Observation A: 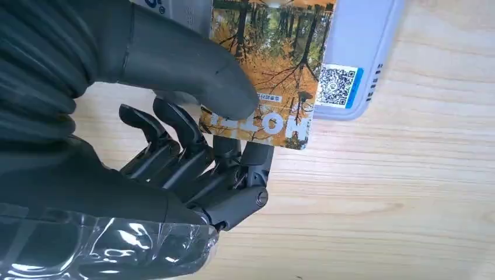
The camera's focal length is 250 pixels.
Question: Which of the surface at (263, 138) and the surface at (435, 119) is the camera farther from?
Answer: That would be the surface at (435, 119).

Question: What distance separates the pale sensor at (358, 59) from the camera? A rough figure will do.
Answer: 13 cm, roughly.

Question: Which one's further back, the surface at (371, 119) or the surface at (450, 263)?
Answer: It's the surface at (450, 263).

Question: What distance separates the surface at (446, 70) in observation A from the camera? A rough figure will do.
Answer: The surface at (446, 70) in observation A sits about 15 cm away.

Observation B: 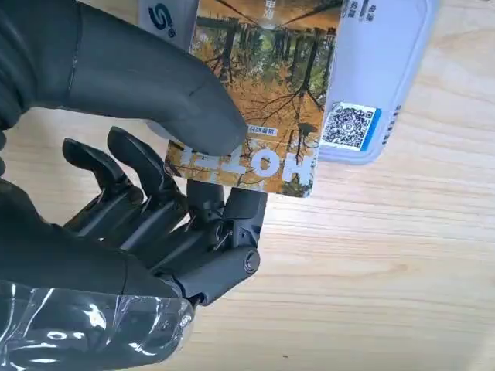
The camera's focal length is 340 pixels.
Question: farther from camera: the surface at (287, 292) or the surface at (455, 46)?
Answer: Farther: the surface at (287, 292)

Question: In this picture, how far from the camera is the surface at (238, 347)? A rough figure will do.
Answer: Depth: 29 cm.

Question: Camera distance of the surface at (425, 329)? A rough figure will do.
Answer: I'd say 29 cm.

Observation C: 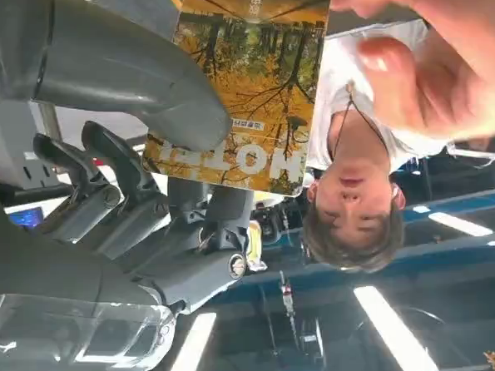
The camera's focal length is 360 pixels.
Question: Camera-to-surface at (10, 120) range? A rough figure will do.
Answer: Roughly 122 cm from the viewpoint.

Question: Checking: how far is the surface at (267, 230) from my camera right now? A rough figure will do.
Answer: I'd say 227 cm.

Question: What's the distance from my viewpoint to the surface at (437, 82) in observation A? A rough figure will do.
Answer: Roughly 15 cm.

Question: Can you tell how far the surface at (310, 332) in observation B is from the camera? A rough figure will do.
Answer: Depth: 28 cm.

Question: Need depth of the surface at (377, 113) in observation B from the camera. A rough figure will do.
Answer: I'd estimate 16 cm.

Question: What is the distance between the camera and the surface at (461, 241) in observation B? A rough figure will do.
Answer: That's 24 cm.

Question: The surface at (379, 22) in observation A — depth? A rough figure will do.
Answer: About 12 cm.

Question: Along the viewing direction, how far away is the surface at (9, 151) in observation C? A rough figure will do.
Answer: Around 118 cm.

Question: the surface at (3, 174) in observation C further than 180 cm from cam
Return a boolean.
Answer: false

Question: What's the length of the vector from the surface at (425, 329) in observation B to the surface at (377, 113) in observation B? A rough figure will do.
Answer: ~22 cm

